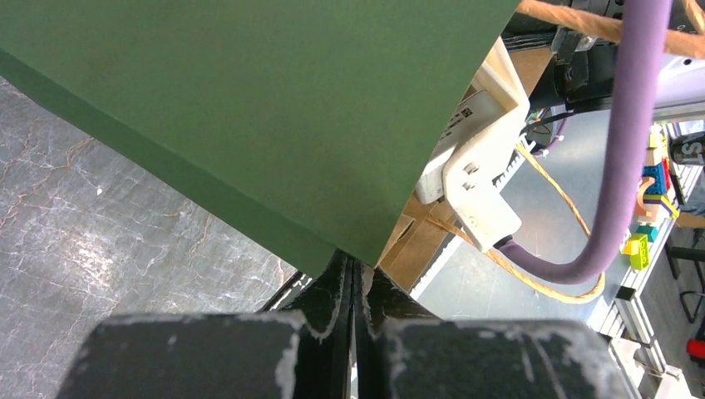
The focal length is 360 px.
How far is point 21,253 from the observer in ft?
0.792

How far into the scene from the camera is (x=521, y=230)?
52.7cm

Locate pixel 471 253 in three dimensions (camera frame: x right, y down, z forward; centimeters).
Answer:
(14.9, 6.9, 47.3)

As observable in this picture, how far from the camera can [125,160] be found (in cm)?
27.0

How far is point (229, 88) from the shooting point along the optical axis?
121 millimetres

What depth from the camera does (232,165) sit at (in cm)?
11.7

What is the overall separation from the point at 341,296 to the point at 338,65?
73 millimetres

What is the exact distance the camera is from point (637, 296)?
68.5 centimetres

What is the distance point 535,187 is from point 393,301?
530 millimetres

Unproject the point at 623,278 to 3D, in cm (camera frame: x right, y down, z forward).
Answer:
(52.2, 15.4, 70.0)

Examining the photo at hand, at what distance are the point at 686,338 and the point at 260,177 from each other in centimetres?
421.5

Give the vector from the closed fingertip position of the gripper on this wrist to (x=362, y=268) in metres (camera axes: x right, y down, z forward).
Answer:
(0.003, 0.002, -0.042)

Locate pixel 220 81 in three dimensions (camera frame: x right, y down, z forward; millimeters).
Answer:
(-47, -41, 122)

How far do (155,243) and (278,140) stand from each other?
0.221 meters

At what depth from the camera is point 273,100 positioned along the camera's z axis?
0.387ft

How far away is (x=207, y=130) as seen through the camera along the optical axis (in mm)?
120

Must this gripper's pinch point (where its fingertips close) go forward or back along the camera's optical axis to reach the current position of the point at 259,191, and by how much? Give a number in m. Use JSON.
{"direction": "back", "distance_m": 0.035}

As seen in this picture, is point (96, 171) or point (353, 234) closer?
point (353, 234)

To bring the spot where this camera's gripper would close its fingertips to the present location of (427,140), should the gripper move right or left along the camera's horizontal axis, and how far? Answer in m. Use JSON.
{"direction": "right", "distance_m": 0.023}

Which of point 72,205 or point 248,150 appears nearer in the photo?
point 248,150

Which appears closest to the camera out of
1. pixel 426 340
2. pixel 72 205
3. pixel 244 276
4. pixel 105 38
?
pixel 426 340

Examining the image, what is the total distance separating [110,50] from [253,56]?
5.9 centimetres

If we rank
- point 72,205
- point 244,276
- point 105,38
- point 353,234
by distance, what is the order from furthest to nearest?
point 244,276 > point 72,205 > point 105,38 > point 353,234

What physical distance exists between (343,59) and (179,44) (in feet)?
0.201

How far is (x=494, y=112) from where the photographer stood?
12.3 cm

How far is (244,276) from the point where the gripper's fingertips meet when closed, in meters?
0.204

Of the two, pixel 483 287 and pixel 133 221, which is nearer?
pixel 133 221
